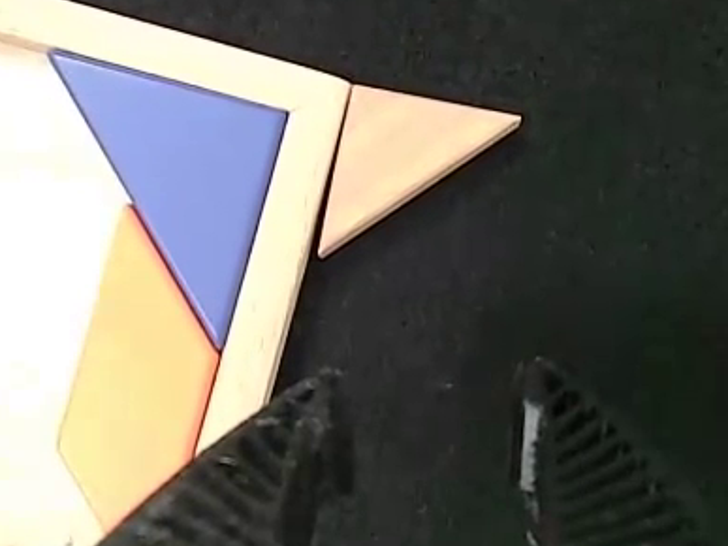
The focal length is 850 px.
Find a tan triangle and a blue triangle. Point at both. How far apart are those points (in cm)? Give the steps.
Tan triangle: at (403, 140), depth ≈ 17.1 cm
Blue triangle: at (190, 149), depth ≈ 17.1 cm
Gap across the image ≈ 4.3 cm
Depth gap = 17.1 − 17.1 = 0.0 cm
Distance = √(gap across the image² + depth gap²) = √(4.3² + 0.0²) = 4.3 cm
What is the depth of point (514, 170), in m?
0.178
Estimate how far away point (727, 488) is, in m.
0.177
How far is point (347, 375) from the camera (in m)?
0.174
